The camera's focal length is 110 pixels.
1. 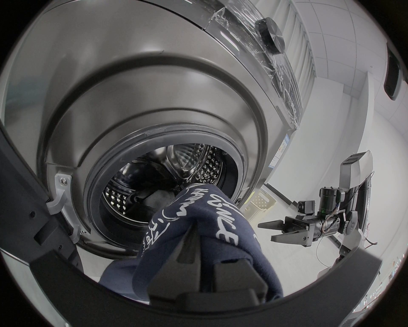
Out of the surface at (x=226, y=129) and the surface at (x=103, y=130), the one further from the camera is the surface at (x=226, y=129).
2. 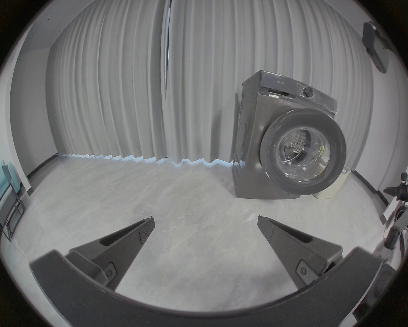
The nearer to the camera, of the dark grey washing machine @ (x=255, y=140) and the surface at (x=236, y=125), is the dark grey washing machine @ (x=255, y=140).
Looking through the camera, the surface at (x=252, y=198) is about 79.5 centimetres away.
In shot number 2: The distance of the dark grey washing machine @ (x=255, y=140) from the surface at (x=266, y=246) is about 61.2 centimetres.
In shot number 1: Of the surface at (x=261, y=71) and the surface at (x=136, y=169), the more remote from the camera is the surface at (x=136, y=169).
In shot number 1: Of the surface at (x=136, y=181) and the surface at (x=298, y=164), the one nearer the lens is the surface at (x=136, y=181).
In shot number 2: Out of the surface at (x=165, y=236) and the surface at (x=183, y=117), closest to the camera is the surface at (x=165, y=236).
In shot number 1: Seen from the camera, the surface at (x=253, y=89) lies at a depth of 12.7 centimetres.
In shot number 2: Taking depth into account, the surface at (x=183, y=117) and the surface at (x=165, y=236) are 103.0 centimetres apart.
